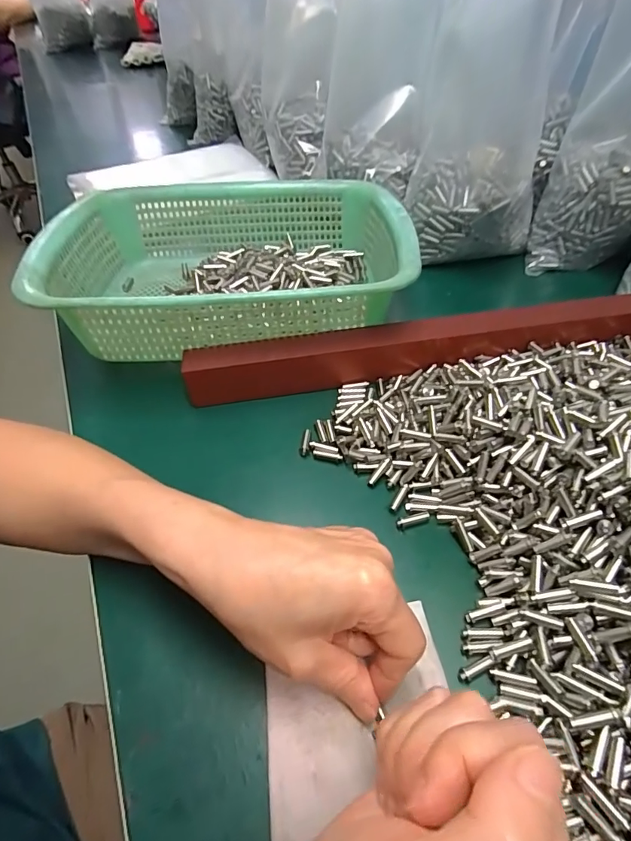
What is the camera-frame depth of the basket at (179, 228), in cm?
39.9
